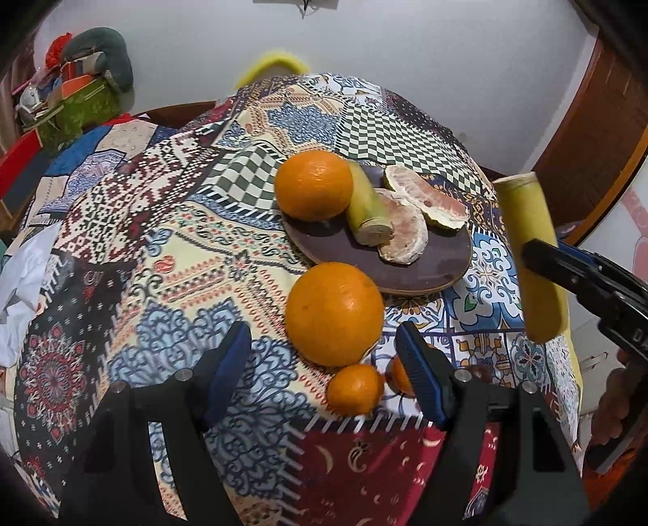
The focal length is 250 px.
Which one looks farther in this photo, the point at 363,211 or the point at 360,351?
the point at 363,211

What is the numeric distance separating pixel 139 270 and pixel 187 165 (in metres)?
0.14

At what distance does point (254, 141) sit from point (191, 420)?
0.991 ft

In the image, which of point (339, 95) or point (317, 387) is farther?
point (339, 95)

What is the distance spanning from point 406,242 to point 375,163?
0.574 ft

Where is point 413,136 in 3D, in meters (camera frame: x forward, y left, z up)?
(0.429, -0.177, 0.249)

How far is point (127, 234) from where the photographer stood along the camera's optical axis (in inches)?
6.83

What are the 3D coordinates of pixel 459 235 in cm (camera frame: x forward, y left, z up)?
(23.5, -14.2, 2.7)

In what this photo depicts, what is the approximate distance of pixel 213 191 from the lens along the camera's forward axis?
20.2cm

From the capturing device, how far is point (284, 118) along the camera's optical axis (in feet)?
1.15

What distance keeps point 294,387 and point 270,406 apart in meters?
0.02

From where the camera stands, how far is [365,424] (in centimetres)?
12.9

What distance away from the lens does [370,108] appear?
0.44 metres

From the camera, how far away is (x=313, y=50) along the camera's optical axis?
938 mm

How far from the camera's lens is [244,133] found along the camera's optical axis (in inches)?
12.16

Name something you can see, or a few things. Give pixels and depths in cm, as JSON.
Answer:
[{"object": "patterned quilt", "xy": [162, 251], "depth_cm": 15.5}, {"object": "dark round plate", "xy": [429, 263], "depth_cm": 21.4}]

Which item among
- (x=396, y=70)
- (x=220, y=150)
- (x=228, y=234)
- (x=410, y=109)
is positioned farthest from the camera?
(x=396, y=70)

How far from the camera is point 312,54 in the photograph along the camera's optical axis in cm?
95.8
